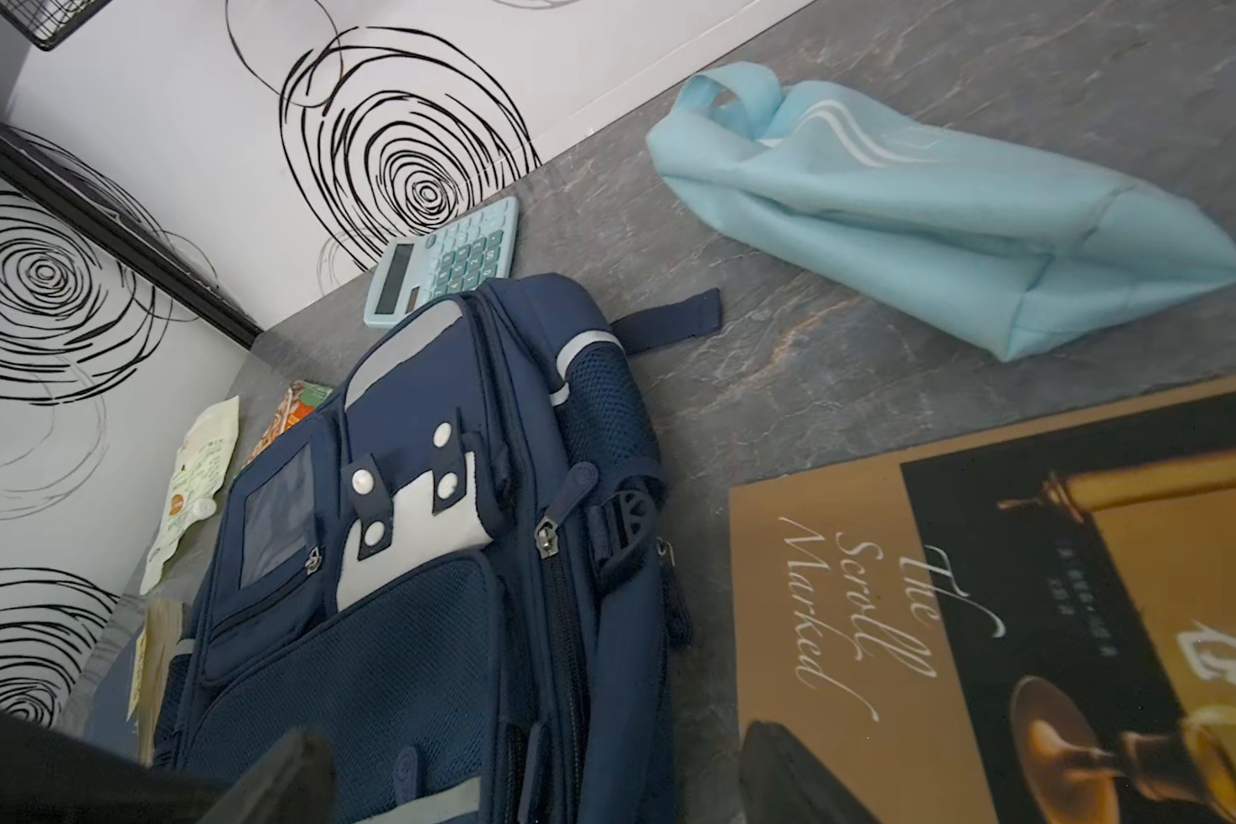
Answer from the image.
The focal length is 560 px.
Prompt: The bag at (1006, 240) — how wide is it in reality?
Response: roughly 7.4 centimetres

